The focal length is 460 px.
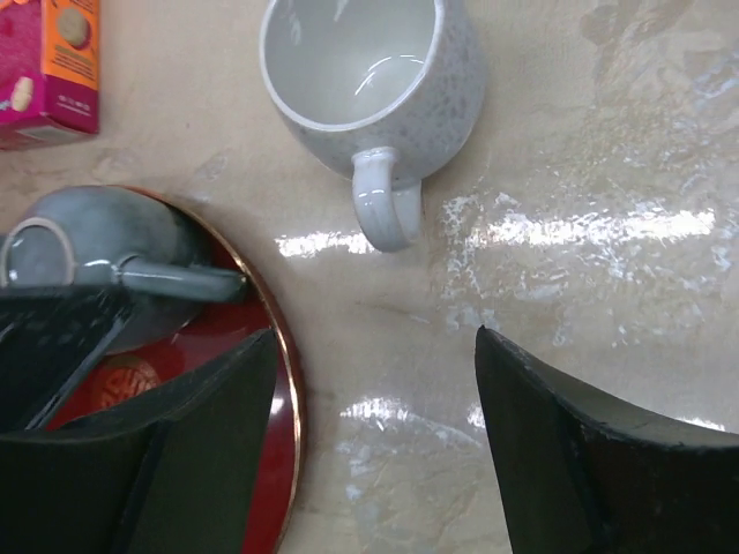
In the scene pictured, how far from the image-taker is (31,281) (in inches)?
9.02

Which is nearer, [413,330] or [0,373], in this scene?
[0,373]

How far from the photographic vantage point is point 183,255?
257 millimetres

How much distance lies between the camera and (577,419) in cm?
7.5

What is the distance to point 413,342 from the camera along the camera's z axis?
0.842 feet

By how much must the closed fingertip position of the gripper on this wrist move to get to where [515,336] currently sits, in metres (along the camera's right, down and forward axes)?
(0.073, 0.010, 0.089)

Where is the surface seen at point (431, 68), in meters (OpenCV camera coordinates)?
(0.019, -0.079, 0.166)

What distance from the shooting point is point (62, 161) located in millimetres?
347

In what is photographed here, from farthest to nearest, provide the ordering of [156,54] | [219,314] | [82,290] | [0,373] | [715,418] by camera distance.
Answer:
[156,54] > [219,314] > [715,418] > [82,290] > [0,373]

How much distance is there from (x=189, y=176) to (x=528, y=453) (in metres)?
0.287

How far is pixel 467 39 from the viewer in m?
0.181

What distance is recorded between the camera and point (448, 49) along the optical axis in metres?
0.169

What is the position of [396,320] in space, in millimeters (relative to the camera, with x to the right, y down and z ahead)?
(10, 21, 260)

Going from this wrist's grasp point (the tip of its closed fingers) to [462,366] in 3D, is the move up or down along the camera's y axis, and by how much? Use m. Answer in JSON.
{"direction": "down", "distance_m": 0.027}

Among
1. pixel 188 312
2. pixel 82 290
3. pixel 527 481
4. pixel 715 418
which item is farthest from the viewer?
pixel 188 312

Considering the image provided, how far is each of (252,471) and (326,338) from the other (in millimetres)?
153

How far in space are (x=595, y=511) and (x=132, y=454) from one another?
68 mm

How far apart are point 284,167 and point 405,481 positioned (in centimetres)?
20.1

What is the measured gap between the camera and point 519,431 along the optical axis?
0.102 metres

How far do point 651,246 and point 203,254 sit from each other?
0.804 feet

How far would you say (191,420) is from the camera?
0.274ft

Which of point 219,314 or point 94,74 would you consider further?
point 94,74

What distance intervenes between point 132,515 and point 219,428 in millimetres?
33

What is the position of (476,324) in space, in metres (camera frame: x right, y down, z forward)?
(0.053, 0.022, 0.245)

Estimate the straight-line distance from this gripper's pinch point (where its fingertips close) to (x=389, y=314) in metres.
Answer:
0.112

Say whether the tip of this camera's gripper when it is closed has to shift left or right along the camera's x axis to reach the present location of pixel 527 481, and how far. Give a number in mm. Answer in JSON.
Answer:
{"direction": "right", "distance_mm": 33}

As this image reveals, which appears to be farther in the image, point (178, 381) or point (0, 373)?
point (0, 373)
